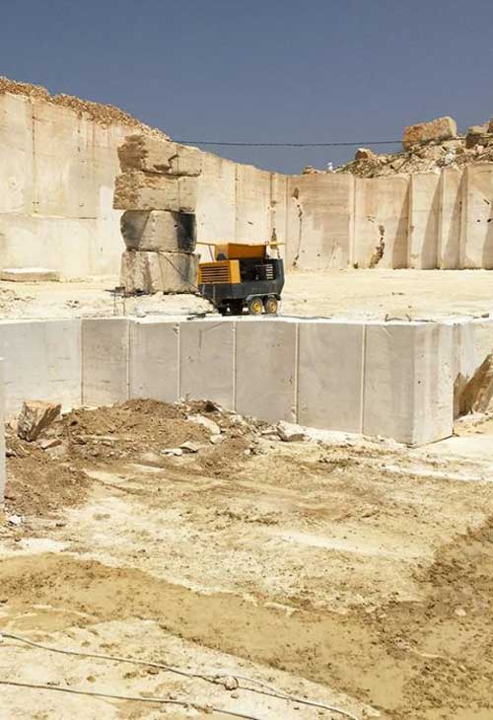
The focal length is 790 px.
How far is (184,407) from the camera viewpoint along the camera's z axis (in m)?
9.53

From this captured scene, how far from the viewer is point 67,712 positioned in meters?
3.46

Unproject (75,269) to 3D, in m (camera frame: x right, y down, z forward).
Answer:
(-4.03, -2.13, 18.53)

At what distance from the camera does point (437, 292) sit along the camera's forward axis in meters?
18.1

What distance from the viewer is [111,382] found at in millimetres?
10328

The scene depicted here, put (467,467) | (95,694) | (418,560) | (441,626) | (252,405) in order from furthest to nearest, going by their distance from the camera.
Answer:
(252,405) → (467,467) → (418,560) → (441,626) → (95,694)

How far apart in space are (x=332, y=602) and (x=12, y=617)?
6.08ft

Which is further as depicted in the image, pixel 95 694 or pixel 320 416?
pixel 320 416

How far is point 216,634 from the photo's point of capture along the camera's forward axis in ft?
14.0

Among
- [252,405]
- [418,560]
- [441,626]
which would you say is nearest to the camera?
[441,626]

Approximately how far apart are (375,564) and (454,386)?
14.1 feet

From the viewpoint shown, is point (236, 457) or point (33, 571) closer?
point (33, 571)

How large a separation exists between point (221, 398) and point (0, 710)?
6302 mm

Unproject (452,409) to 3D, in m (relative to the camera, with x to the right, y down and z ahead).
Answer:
(2.32, 0.56, 8.88)

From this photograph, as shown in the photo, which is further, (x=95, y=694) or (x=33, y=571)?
(x=33, y=571)

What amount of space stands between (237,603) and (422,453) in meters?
4.03

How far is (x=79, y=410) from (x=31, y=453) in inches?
65.5

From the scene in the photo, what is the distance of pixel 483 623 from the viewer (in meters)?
4.50

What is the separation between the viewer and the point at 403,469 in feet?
24.8

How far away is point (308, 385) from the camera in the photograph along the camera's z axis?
9.02 meters

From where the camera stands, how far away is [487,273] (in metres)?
22.4

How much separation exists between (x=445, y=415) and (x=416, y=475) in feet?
5.20

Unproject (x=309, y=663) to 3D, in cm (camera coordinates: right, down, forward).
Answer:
(32, 154, 398)
